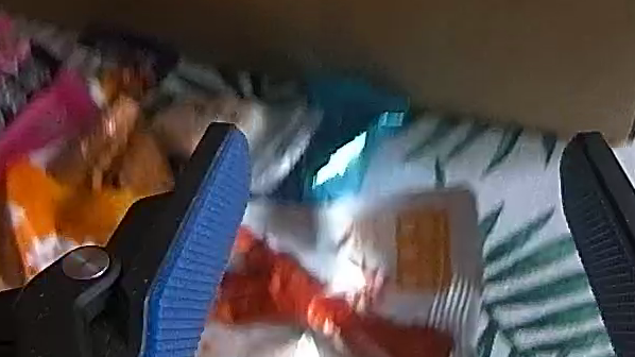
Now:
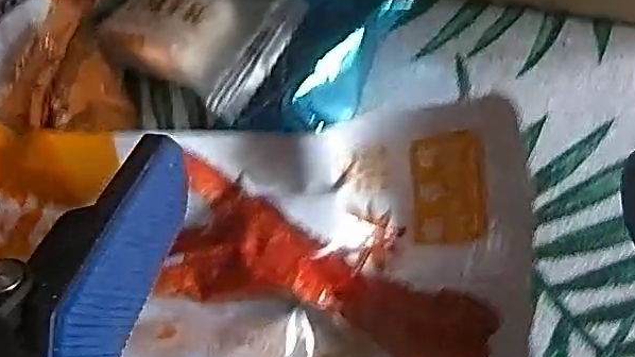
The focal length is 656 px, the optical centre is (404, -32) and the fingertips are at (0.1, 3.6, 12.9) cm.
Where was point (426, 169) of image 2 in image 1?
[407, 236]
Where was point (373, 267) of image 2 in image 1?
[365, 305]
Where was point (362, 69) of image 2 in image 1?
[363, 165]
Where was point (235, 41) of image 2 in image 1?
[265, 139]
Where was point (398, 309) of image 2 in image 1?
[383, 337]
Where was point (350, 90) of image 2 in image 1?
[354, 180]
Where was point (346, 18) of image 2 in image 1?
[352, 127]
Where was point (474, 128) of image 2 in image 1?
[443, 208]
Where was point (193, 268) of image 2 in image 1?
[229, 303]
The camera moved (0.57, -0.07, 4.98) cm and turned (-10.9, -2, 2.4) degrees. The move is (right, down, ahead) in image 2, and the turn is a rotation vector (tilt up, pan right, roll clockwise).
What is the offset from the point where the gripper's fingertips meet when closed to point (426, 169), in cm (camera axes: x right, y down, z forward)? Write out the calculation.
Match in image 1: (407, 236)
Lens distortion: too large to triangulate
Depth by eye ≈ 12.2 cm
Right of the camera ≈ 0.4 cm
Down from the camera ≈ 3.9 cm
Offset = (right, down, depth) − fingertips = (0.4, 3.9, 12.2) − (0.1, 3.6, 12.9) = (0.3, 0.3, -0.7) cm
Between the fingers? yes
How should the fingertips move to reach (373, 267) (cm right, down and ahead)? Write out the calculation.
Match in image 1: (365, 305)
Lens distortion: too large to triangulate
Depth by eye ≈ 11.6 cm
Right of the camera ≈ -0.6 cm
Down from the camera ≈ 5.7 cm
Offset = (right, down, depth) − fingertips = (-0.6, 5.7, 11.6) − (0.1, 3.6, 12.9) = (-0.7, 2.1, -1.3) cm
Between the fingers? maybe
